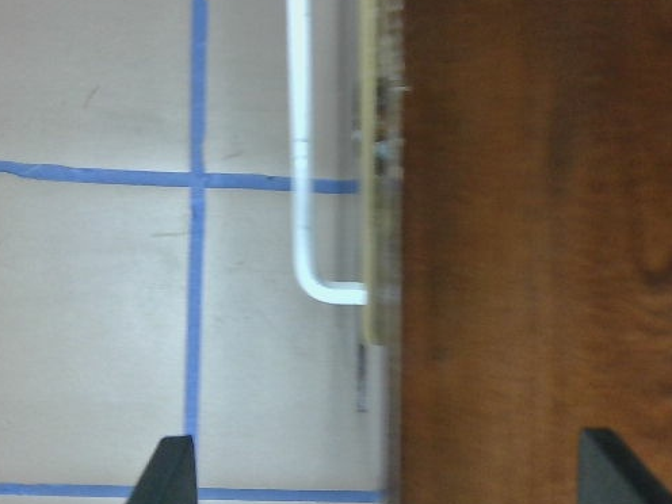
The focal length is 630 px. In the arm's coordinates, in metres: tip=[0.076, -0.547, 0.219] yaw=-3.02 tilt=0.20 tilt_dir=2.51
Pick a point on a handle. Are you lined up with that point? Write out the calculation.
Handle: at (304, 111)
Where the gripper would land: (299, 228)
Offset right in the picture ≈ 0.005 m
Offset up in the picture ≈ 0.069 m
Picture right, in the arm's axes = (cos(yaw), sin(yaw)) = (cos(-3.02), sin(-3.02)) = (-0.993, -0.121)
Picture up, in the arm's axes = (-sin(yaw), cos(yaw)) = (0.121, -0.993)
Move = offset right × picture right + offset up × picture up = 0.005 × (-0.993, -0.121) + 0.069 × (0.121, -0.993) = (0.003, -0.069) m
New position = tip + move = (0.076, -0.547) + (0.003, -0.069) = (0.079, -0.616) m
Distance to move = √(0.003² + (-0.069)²) = 0.069 m
Lined up (within 0.02 m)? 0.069 ≥ 0.02, so no
